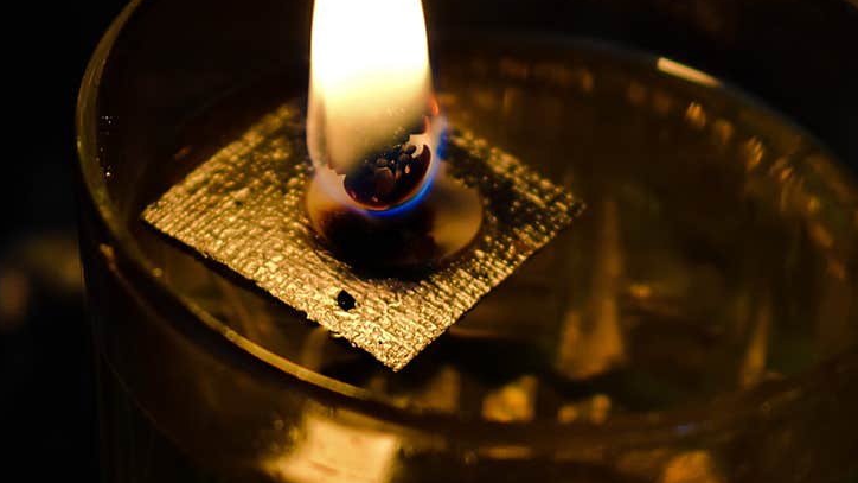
- Find the depth of the glass rim at pixel (567, 434).
- approximately 177 millimetres
- Distance of the gold foil square at pixel (309, 277) relative to the glass rim at pixel (567, 434)?
- approximately 34 millimetres
- Need depth of the gold foil square at pixel (309, 277) from the camera.
- approximately 202 millimetres
